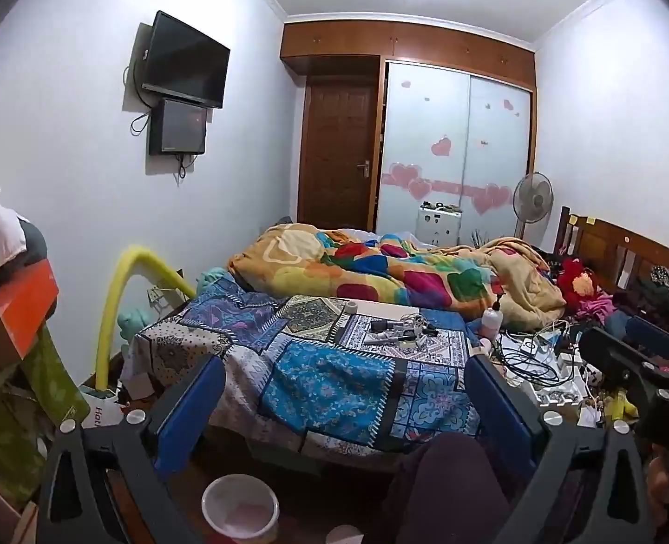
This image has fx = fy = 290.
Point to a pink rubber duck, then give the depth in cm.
pink rubber duck not found
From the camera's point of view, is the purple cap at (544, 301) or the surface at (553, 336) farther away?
no purple cap in view
